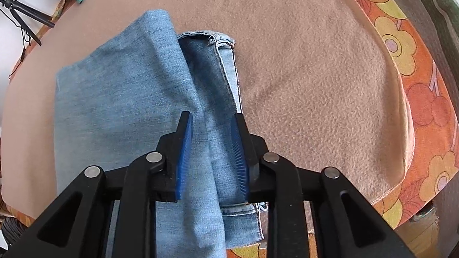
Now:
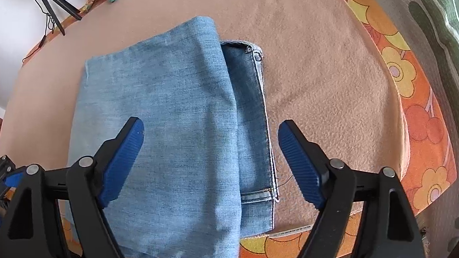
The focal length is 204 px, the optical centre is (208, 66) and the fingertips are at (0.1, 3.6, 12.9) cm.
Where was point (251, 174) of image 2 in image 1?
[231, 184]
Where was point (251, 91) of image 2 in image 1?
[220, 91]
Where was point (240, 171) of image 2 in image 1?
[217, 184]
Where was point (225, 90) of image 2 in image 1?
[188, 95]
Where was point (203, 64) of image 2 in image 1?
[160, 67]
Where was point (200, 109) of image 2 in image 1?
[164, 118]
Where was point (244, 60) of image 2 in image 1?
[206, 55]
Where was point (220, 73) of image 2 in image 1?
[179, 75]
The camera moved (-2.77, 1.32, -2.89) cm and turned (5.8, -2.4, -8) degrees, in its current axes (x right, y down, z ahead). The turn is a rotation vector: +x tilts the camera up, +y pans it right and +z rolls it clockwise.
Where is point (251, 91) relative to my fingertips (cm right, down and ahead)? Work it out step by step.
In image 1: (220, 91)
Lens distortion: small
With the camera's turn undone = (220, 91) rotated by (-5.8, 2.4, 8) degrees = (224, 114)
Parallax in x = 224 − 251 = -27 px
Pixels from centre = 224 − 208 = 16 px
Depth = (focal length × move right − pixels from centre × move ahead) ÷ parallax = (204 × (-2.77) − 16 × (-2.89)) ÷ (-27) = (-565.08 − (-46.24)) ÷ (-27) = -518.84 ÷ (-27) = 19.2 cm
Right of the camera = (x − centre x) × depth ÷ focal length = (251 − 208) × 19.2 ÷ 204 = 4.0 cm
Down from the camera = (y − centre y) × depth ÷ focal length = (91 − 66) × 19.2 ÷ 204 = 2.4 cm
Offset = (right, down, depth) − fingertips = (4.0, 2.4, 19.2) − (0.1, 3.6, 12.9) = (3.9, -1.2, 6.3) cm
Between the fingers? no
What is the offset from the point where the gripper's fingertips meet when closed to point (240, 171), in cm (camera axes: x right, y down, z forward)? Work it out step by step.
In image 1: (217, 184)
Lens distortion: significant, but it mostly cancels in the depth
With the camera's turn undone = (217, 184) rotated by (-5.8, 2.4, 8) degrees = (207, 214)
Parallax in y = 214 − 171 = 43 px
Pixels from centre = 214 − 66 = 148 px
Depth = (focal length × move down − pixels from centre × move ahead) ÷ parallax = (204 × 1.32 − 148 × (-2.89)) ÷ 43 = (269.28 − (-427.72)) ÷ 43 = 697 ÷ 43 = 16.2 cm
Right of the camera ≈ 2.8 cm
Down from the camera ≈ 9.4 cm
Offset = (right, down, depth) − fingertips = (2.8, 9.4, 16.2) − (0.1, 3.6, 12.9) = (2.7, 5.8, 3.3) cm
Between the fingers? no
